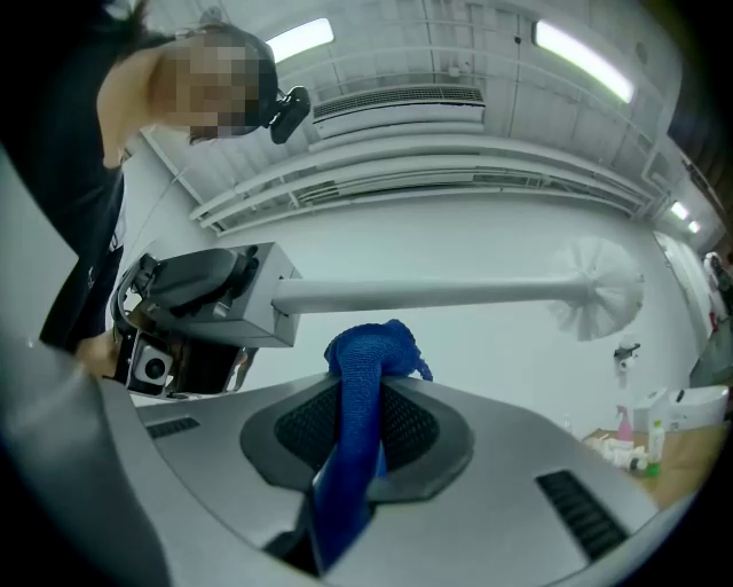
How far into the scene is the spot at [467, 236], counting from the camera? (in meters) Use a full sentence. The camera is separated from the spot at [467, 236] by 1.11 meters.
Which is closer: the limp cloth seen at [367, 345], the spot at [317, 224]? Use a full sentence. In this photo, of the limp cloth seen at [367, 345] and the spot at [317, 224], the one closer to the camera is the limp cloth seen at [367, 345].
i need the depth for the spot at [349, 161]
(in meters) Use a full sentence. The range from the camera to the spot at [349, 161] is 1.22 meters.
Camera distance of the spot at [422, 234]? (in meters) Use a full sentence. The spot at [422, 234] has a depth from the camera of 1.20 meters.
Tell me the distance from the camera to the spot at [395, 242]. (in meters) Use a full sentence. The spot at [395, 242] lies at roughly 1.21 meters from the camera.
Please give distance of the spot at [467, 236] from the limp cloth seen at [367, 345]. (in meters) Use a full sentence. Taking depth into account, the spot at [467, 236] and the limp cloth seen at [367, 345] are 1.32 meters apart.
